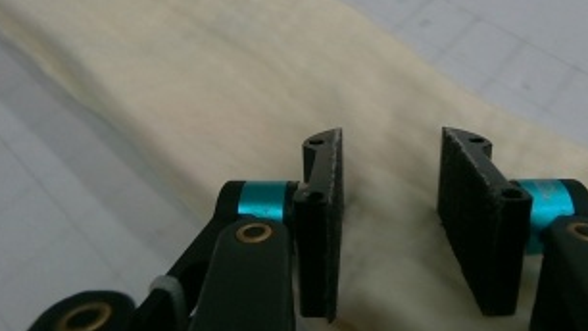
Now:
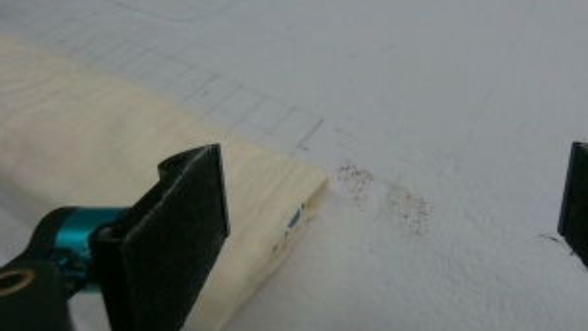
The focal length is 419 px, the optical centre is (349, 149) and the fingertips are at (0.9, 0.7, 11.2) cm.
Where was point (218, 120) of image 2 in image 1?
[456, 73]
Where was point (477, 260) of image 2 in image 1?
out of view
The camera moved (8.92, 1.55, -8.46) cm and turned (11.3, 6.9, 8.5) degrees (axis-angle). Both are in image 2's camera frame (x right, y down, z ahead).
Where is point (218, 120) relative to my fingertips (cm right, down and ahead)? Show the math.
In image 1: (456, 73)
Lens distortion: small
Without the rotation = (456, 73) rotated by (-11.3, -6.9, -8.5) degrees = (396, 146)
Shift in x = 396 - 218 = 178 px
Pixels from centre = 396 - 349 = 47 px
Depth = (focal length * move right - pixels from centre * move ahead) / shift = (419 * 8.92 - 47 * (-8.46)) / 178 = (3737.48 - (-397.62)) / 178 = 4135.1 / 178 = 23.2 cm
Right of the camera = (x - centre x) * depth / focal length = (218 - 349) * 23.2 / 419 = -7.3 cm
Down from the camera = (y - centre y) * depth / focal length = (120 - 149) * 23.2 / 419 = -1.6 cm
Offset = (right, down, depth) - fingertips = (-7.3, -1.6, 23.2) - (0.9, 0.7, 11.2) = (-8.2, -2.3, 12.0) cm
Would the fingertips close on that exact spot? no
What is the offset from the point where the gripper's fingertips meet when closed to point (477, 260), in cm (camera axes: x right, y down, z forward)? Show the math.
In image 1: out of view, so can't triangulate
Estimated depth ≈ 17.6 cm
Right of the camera = (x - centre x) * depth / focal length = (477 - 349) * 17.6 / 419 = 5.4 cm
Down from the camera = (y - centre y) * depth / focal length = (260 - 149) * 17.6 / 419 = 4.7 cm
Offset = (right, down, depth) - fingertips = (5.4, 4.7, 17.6) - (0.9, 0.7, 11.2) = (4.5, 4.0, 6.4) cm
Would the fingertips close on that exact spot? no
